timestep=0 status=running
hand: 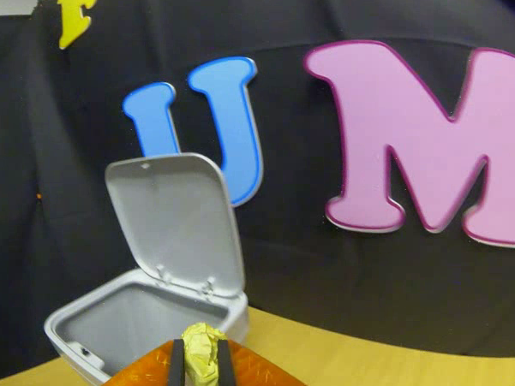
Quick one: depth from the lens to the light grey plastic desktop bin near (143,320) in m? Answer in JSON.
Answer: {"answer_m": 0.381}
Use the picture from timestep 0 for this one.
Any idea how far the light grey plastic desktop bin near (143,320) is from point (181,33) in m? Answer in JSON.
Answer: {"answer_m": 0.589}
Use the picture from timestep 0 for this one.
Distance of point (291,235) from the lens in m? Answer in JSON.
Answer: {"answer_m": 0.479}
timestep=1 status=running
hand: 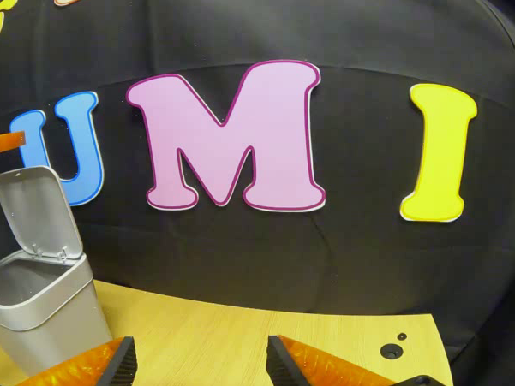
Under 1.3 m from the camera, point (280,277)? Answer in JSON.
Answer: {"answer": true}
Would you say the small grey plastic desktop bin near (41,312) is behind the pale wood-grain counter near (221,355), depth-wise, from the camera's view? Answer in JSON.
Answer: {"answer": false}
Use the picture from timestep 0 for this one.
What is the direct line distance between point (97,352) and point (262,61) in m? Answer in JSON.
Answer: {"answer_m": 0.573}
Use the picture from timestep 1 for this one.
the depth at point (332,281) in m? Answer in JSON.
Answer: {"answer_m": 0.574}
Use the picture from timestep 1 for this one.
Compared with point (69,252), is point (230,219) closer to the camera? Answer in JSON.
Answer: {"answer": false}
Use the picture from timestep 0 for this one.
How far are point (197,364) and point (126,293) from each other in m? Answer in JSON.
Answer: {"answer_m": 0.322}
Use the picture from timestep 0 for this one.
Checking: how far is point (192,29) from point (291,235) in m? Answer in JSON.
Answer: {"answer_m": 0.457}
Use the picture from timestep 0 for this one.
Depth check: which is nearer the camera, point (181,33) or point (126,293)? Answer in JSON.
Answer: {"answer": "point (126,293)"}
